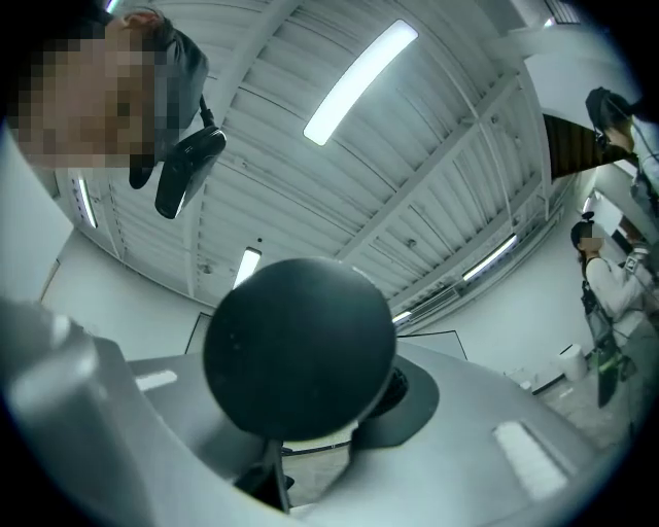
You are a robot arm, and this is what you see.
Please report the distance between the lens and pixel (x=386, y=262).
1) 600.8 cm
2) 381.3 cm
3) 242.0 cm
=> 3) 242.0 cm
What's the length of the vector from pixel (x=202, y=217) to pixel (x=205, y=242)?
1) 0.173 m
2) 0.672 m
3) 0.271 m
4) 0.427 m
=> 4) 0.427 m
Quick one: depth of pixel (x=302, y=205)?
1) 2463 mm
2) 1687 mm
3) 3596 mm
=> 2) 1687 mm
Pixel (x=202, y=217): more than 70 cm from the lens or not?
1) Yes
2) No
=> 1) Yes
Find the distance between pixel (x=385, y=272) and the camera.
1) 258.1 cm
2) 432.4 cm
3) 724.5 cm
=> 1) 258.1 cm
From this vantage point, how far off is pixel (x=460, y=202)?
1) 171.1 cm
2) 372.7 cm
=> 1) 171.1 cm
